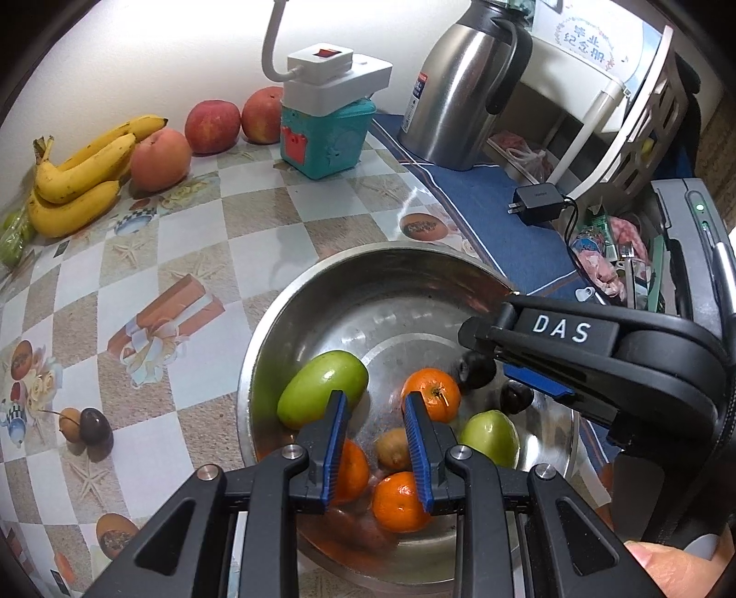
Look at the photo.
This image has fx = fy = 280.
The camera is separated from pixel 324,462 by 7 cm.
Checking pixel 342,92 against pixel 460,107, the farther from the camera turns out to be pixel 460,107.
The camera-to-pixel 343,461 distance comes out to 13 cm.
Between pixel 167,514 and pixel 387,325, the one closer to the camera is pixel 167,514.
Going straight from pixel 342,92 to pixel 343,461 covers 27 cm.
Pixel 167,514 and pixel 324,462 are 5 cm apart.
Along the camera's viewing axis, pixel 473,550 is 4 cm out.
